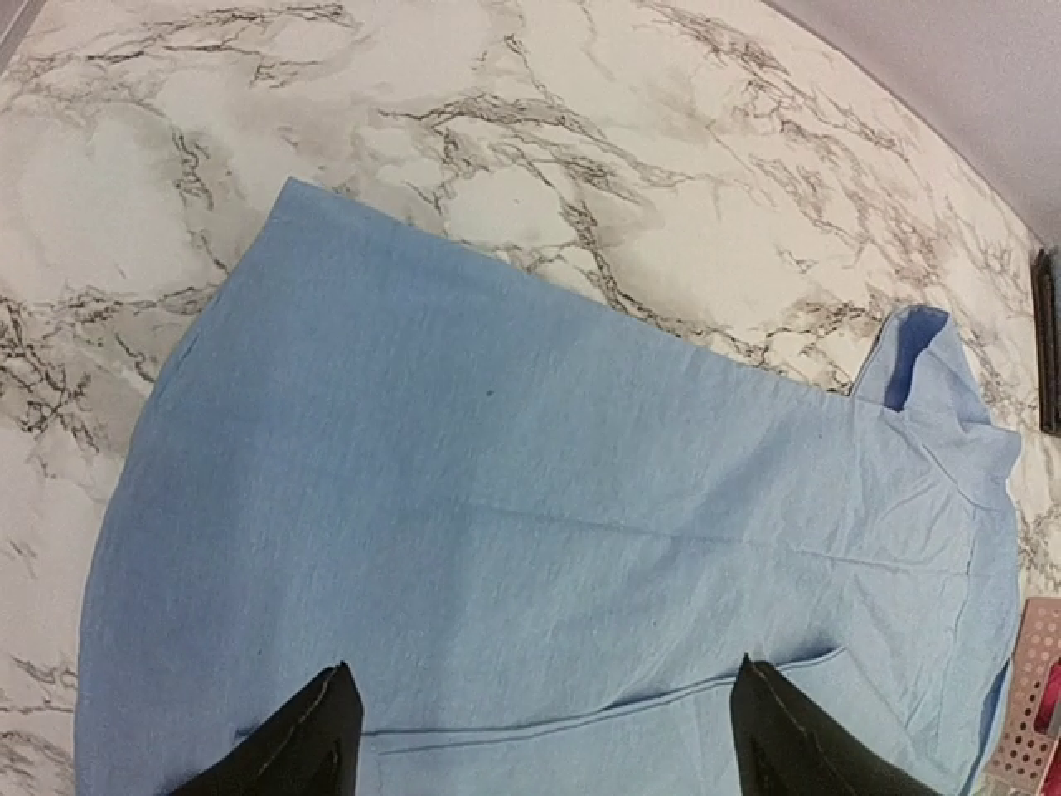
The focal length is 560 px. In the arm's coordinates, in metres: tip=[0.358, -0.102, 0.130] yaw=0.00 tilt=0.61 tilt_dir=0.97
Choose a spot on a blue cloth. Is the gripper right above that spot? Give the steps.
Blue cloth: at (418, 465)
Where the gripper would land: (432, 570)
Error right in the picture ≈ -0.004 m
Error up in the picture ≈ 0.041 m
Picture right, in the arm's axes = (cos(yaw), sin(yaw)) = (cos(0.00), sin(0.00)) = (1.000, 0.000)
Picture up, in the arm's axes = (-sin(yaw), cos(yaw)) = (0.000, 1.000)
Move = error right · picture right + error up · picture up = -0.004 · (1.000, 0.000) + 0.041 · (0.000, 1.000) = (-0.004, 0.041) m
Target = tip + move = (0.358, -0.102) + (-0.004, 0.041) = (0.354, -0.061) m
Distance to move = √((-0.004)² + 0.041²) = 0.041 m
Lined up (within 0.02 m)? 0.041 ≥ 0.02, so no
